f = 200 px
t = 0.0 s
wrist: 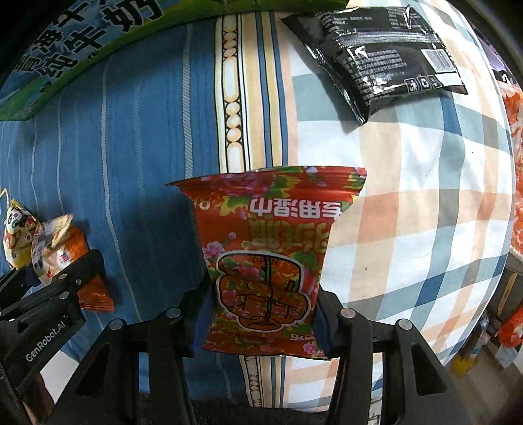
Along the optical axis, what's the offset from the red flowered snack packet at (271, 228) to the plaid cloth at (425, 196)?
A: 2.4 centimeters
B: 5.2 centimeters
A
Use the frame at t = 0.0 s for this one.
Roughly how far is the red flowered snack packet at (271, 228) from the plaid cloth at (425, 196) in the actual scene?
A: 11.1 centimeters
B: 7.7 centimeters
A
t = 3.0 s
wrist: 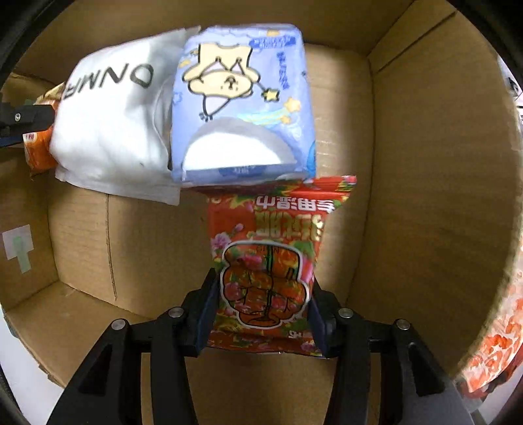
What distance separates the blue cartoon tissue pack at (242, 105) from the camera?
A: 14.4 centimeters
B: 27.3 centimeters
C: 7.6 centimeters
C
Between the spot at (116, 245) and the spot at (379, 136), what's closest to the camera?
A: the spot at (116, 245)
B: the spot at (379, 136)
B
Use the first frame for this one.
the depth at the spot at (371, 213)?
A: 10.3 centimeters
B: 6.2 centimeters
A
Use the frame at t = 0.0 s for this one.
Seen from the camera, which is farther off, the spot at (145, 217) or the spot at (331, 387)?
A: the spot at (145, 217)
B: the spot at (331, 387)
B
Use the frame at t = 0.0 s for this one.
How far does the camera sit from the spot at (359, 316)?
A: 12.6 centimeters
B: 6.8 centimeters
B
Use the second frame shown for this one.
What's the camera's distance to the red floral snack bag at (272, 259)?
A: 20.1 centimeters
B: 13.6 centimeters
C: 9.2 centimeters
C
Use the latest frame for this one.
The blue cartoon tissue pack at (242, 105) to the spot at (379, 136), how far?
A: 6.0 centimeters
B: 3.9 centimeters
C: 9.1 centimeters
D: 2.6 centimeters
C
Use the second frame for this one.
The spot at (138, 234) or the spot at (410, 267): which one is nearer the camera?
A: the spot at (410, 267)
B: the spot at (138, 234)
A
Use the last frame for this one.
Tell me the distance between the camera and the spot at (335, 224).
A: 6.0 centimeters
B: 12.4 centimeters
B
